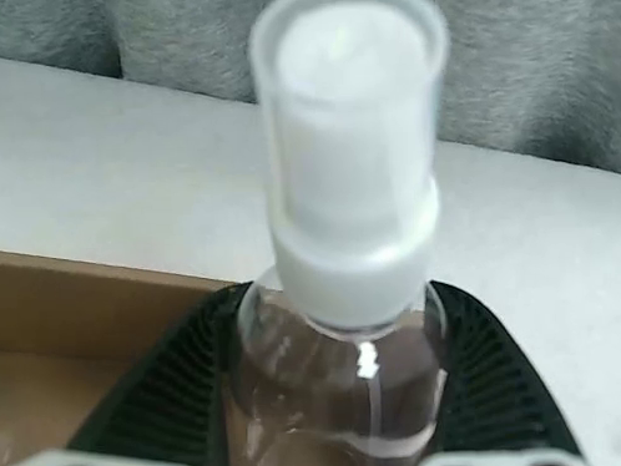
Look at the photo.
I want to know how far the point at column 516, row 226 is from the camera. Measure in mm. Return JSON.

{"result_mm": 258}

How much is the distance from the point at column 516, row 226 to the point at column 614, row 126, in mm? Return JSON.

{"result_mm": 60}

How far does the camera sit from the point at column 140, row 293, in mm? Return JSON.

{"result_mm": 168}

the camera and the point at column 220, row 100 less than 200 mm apart? Return JSON.

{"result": false}

How far back from the lens is the point at column 599, row 333, in mm? Return JSON.

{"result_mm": 226}

